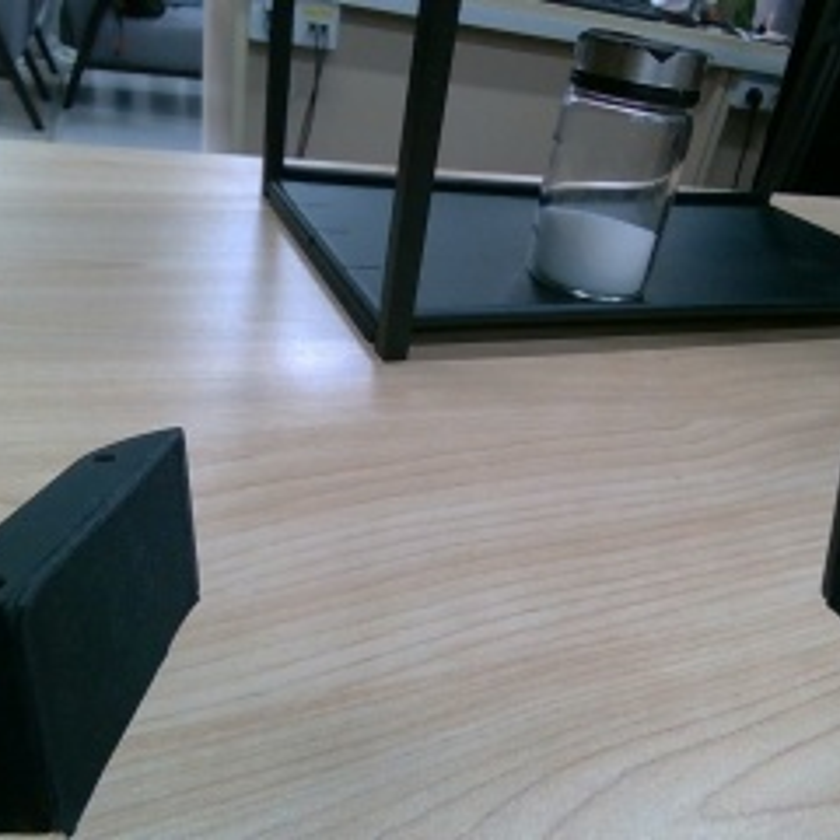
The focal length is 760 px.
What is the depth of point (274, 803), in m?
0.135
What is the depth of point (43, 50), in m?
3.225
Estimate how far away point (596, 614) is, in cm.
19.0
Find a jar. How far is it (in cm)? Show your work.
Pixel: (624, 131)
Endpoints: (553, 153), (675, 183)
Apparent size = sqrt((675 - 553)**2 + (183 - 153)**2) = 126 px
Physical size ~ 5.4 cm
Distance = focal length * physical size / apparent size = 760 * 5.4 / 126 = 32.6 cm
